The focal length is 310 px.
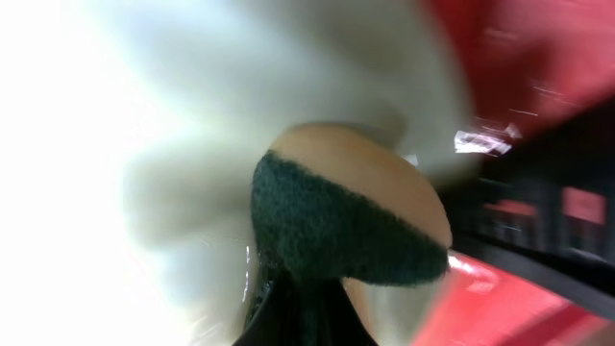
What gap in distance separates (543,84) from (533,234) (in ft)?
0.206

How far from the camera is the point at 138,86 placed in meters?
0.074

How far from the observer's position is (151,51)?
7.2 cm

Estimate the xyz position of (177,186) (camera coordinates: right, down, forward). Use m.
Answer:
(-0.037, 0.004, 0.087)

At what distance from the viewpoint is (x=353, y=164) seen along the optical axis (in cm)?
9.2

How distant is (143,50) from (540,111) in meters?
0.140

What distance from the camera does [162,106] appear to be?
78 millimetres

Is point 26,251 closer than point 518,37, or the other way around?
point 26,251

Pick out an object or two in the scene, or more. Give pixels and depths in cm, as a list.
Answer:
- sponge (351, 226): 8.9 cm

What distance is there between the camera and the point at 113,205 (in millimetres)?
84

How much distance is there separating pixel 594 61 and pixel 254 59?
0.133 m

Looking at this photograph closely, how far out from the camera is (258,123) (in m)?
0.088

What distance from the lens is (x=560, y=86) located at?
121mm

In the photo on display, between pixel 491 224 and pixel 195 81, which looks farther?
pixel 491 224

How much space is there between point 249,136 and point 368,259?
0.049m

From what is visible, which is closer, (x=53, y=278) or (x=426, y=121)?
(x=53, y=278)

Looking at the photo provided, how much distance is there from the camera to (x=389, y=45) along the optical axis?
93mm

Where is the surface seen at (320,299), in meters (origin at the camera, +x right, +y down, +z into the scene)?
(0.003, 0.031, 0.076)
